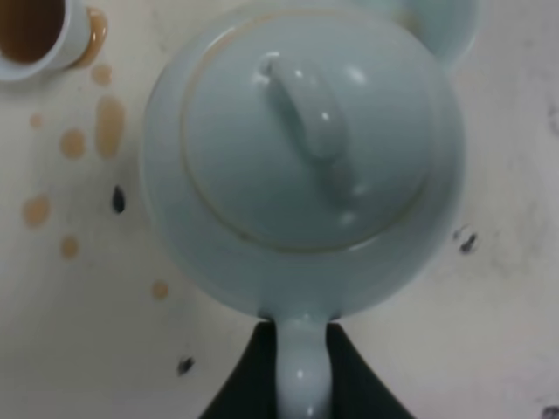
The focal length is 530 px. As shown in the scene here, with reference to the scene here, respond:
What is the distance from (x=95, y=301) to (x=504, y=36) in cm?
22.2

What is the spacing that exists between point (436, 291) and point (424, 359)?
0.030 m

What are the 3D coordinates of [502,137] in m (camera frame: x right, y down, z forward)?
(0.092, -0.029, 0.221)

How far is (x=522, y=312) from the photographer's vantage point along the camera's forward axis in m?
0.224

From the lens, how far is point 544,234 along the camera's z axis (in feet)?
0.723

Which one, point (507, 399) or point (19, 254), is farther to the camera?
point (19, 254)

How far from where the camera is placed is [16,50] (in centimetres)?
23.6

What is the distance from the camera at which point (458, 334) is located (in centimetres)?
23.0

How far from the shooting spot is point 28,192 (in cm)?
27.1

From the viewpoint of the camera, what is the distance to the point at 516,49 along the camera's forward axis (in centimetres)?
21.8

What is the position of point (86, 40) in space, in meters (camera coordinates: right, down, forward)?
(-0.091, -0.079, 0.253)

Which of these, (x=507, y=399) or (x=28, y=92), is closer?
(x=507, y=399)

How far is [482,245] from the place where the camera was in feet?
0.741

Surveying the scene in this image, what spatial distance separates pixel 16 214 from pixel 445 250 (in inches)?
8.27

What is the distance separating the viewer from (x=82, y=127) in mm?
263

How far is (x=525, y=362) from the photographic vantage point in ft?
0.738

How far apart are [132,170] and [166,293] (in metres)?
0.062

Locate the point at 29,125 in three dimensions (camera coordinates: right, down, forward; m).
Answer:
(-0.125, -0.042, 0.269)

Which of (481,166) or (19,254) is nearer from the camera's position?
(481,166)

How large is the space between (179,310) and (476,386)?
138mm

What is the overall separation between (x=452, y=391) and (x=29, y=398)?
21.0 centimetres
